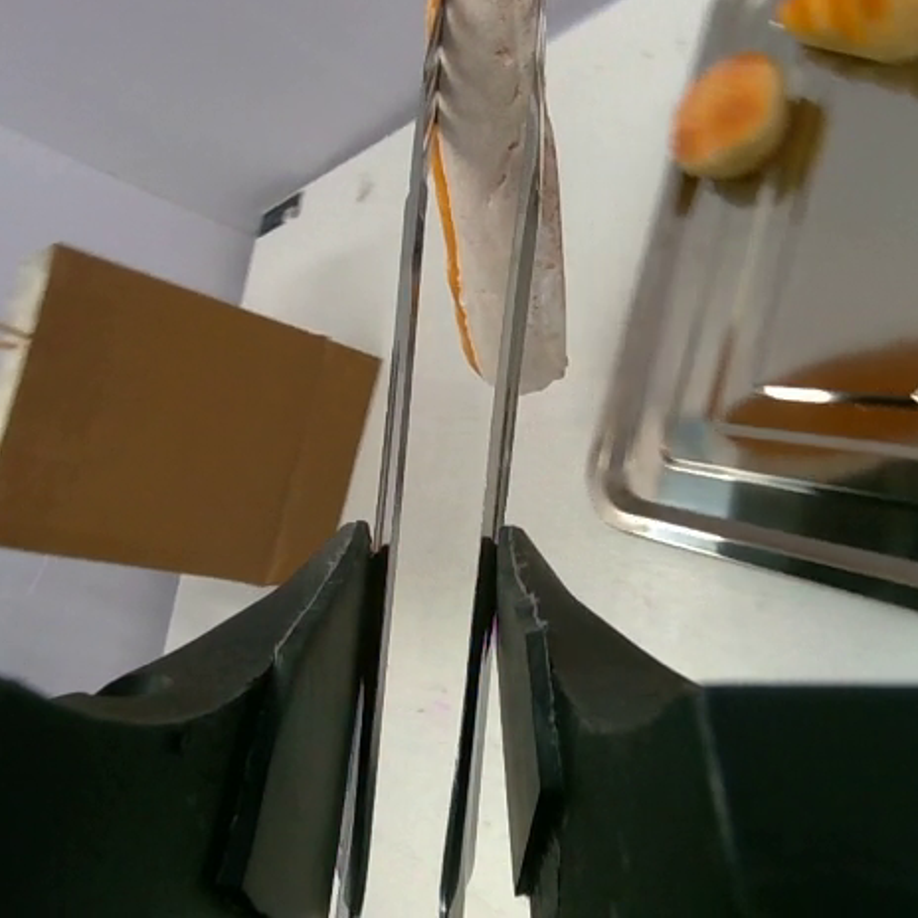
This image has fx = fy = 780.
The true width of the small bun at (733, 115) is 5.8 cm.
